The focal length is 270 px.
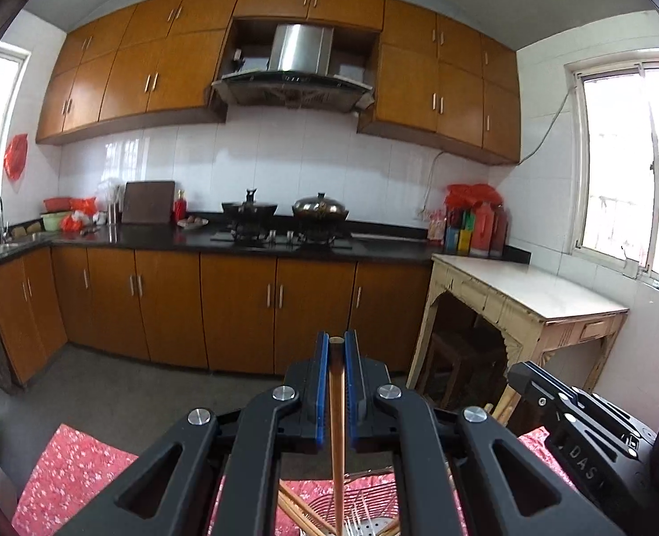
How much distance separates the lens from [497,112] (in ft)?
4.491

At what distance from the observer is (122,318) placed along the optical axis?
1.196 metres

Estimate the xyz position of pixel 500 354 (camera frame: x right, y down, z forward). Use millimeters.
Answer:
(787, 398, 1044)

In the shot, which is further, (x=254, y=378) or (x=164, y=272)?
(x=254, y=378)

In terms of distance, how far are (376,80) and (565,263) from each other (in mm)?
1498

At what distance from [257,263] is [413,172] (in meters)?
1.251

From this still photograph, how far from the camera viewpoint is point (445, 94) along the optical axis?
1303 mm

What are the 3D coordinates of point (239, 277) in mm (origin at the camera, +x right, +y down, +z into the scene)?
(-418, 43, 1232)

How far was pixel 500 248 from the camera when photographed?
1627 mm

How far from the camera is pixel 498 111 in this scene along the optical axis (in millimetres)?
1365

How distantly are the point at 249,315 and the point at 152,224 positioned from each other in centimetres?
94.8

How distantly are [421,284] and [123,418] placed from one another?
5.396 ft

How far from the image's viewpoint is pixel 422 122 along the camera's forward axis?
133.7cm

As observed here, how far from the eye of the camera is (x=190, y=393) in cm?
117.7

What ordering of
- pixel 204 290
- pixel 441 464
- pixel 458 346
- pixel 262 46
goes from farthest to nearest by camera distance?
1. pixel 262 46
2. pixel 204 290
3. pixel 458 346
4. pixel 441 464

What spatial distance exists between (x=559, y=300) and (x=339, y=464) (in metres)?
1.022

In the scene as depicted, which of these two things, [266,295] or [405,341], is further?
[405,341]

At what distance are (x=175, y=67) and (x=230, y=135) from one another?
617mm

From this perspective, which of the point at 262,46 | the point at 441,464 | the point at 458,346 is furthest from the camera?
the point at 262,46

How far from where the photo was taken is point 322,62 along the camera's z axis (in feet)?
4.053

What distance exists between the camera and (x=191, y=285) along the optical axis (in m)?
1.208

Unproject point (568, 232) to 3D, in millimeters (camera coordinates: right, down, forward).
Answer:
(1379, -211, 1127)

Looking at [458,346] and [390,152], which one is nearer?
[458,346]
